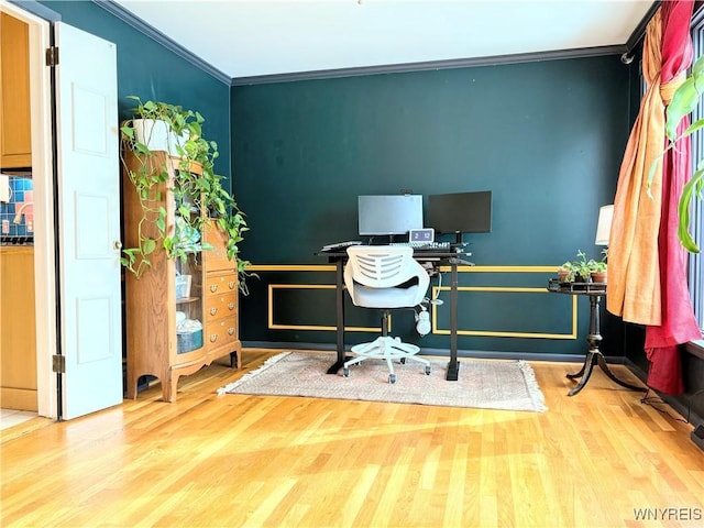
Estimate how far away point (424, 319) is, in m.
3.994
